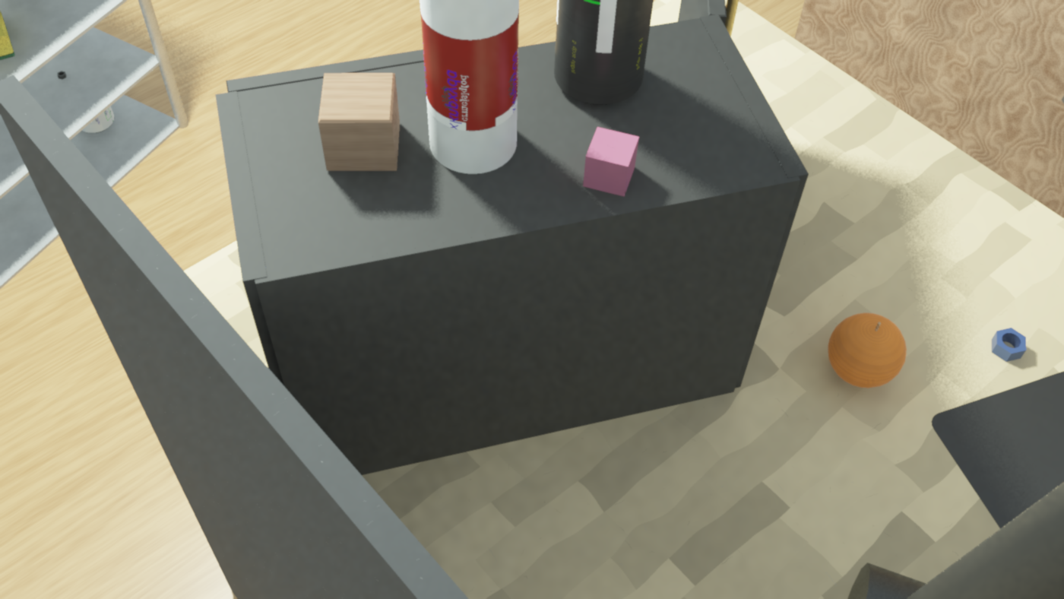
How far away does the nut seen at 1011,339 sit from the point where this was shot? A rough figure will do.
About 1007 mm

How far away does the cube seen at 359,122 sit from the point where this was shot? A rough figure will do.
About 717 mm

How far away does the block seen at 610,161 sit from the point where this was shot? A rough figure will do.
About 725 mm

